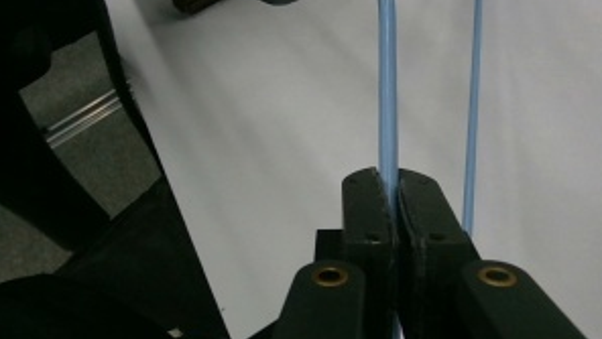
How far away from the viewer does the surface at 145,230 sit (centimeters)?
I'd estimate 39.9 centimeters.
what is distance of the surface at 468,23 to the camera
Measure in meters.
Approximately 0.264 meters.
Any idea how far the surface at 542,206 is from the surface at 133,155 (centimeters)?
Estimated: 122.6 centimeters.
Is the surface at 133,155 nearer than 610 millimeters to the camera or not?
no
